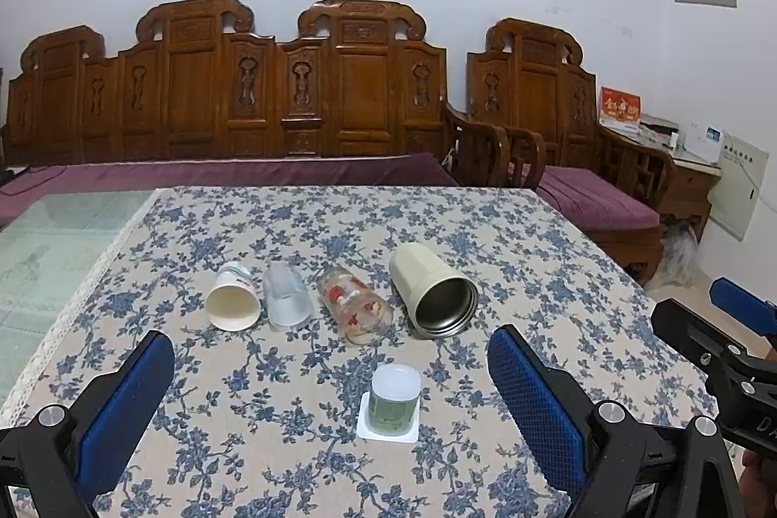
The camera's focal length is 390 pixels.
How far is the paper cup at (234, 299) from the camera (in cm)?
49.1
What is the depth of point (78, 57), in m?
1.40
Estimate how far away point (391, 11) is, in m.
1.42
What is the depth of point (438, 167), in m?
1.42
